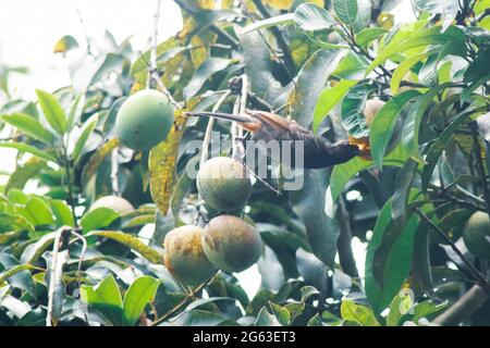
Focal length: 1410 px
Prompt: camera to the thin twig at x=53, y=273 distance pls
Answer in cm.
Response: About 164.8 centimeters

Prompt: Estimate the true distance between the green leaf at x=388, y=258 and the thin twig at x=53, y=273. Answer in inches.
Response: About 17.9 inches

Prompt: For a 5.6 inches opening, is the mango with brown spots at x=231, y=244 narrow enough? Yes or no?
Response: Yes

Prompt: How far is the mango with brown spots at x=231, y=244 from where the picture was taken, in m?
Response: About 1.655 meters

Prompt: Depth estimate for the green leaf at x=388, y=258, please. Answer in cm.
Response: About 184.2 centimeters

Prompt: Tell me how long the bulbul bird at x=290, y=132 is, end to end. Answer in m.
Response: About 0.211 meters

